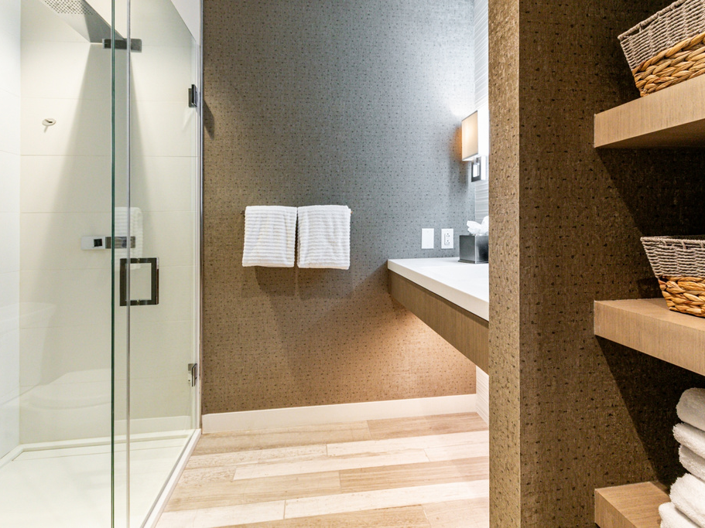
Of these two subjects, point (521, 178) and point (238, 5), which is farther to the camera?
point (238, 5)

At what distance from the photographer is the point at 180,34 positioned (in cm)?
172

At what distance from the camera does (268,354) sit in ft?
6.79

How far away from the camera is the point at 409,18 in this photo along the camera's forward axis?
2112 mm

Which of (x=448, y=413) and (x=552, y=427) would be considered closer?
(x=552, y=427)

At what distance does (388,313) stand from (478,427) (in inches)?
28.1

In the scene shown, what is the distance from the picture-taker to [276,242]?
6.35 feet

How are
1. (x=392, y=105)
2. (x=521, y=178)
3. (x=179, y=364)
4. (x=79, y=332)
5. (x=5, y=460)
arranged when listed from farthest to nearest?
(x=392, y=105) > (x=179, y=364) > (x=79, y=332) > (x=5, y=460) > (x=521, y=178)

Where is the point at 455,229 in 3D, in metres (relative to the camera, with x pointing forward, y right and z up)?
(2.18, 0.55, 0.19)

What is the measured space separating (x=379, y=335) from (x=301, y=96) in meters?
1.28

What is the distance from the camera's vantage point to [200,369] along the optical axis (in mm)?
2013

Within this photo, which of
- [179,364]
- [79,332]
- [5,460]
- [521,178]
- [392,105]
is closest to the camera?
[521,178]

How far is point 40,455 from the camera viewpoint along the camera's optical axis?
3.10 ft

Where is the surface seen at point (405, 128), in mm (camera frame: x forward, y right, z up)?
(2109, 274, 702)

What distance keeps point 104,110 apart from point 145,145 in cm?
28

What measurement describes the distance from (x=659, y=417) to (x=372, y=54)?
1967mm

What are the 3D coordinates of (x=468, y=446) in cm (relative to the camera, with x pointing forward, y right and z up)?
(185, 53, -83)

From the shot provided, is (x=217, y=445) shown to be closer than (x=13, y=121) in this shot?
No

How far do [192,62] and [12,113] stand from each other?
118cm

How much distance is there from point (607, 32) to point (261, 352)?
185 cm

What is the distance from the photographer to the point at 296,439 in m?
1.95

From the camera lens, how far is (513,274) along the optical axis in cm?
66

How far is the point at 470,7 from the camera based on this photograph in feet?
7.17
